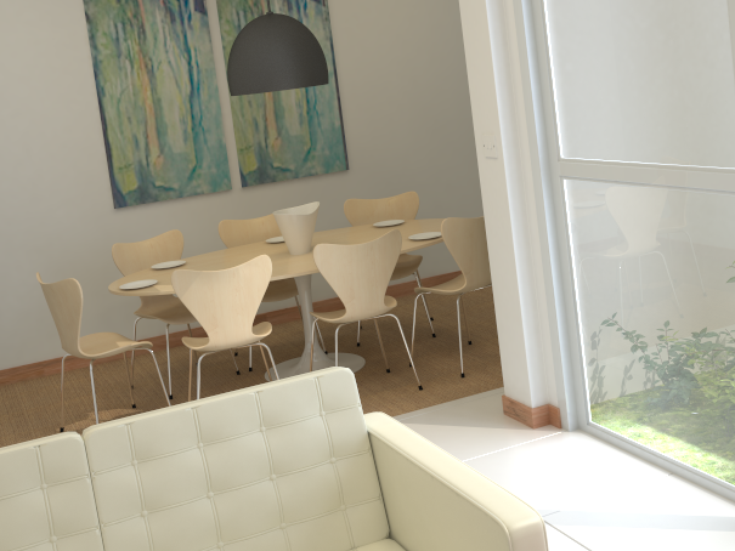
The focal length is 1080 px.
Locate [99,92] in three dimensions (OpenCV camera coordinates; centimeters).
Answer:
(-181, -123, 719)

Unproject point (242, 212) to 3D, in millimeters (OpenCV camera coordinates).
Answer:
(-895, -450, 7708)

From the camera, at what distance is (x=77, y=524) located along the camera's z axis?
9.54 feet

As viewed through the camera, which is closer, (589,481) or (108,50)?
(589,481)

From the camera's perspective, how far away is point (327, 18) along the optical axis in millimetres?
7727

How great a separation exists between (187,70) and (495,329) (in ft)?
9.02

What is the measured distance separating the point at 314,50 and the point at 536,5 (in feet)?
5.95

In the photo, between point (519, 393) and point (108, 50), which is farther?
point (108, 50)

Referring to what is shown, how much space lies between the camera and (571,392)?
503cm

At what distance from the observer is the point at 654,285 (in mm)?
4322

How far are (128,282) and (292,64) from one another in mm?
1564

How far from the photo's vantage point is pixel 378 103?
7998 mm

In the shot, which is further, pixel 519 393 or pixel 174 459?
pixel 519 393

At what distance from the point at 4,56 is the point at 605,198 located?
14.1ft

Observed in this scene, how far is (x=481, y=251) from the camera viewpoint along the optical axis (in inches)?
241

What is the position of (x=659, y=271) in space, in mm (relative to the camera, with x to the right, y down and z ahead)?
(1158, -18, 4272)

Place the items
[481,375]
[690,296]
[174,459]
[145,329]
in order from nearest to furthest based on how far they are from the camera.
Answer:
[174,459] < [690,296] < [481,375] < [145,329]

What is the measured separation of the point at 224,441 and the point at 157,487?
0.22 m

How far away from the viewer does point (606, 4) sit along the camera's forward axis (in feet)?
13.8

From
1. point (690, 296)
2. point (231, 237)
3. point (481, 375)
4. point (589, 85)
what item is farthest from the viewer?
point (231, 237)

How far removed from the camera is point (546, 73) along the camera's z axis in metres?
4.70

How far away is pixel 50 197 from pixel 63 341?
65.5 inches

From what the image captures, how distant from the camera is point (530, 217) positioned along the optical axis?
4983mm
